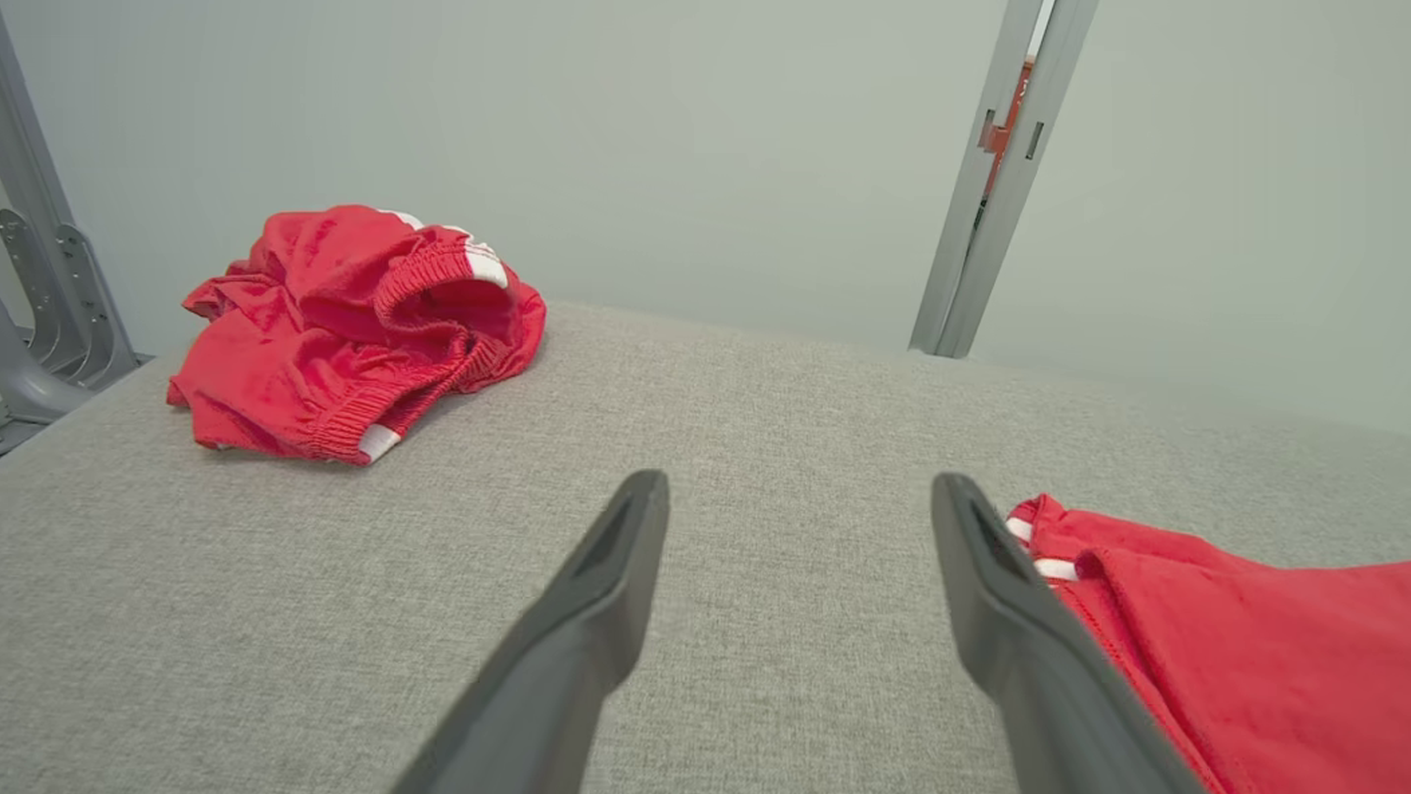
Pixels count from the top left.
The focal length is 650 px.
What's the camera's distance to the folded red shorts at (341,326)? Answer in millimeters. 310 millimeters
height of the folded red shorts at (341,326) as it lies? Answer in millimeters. 64 millimeters
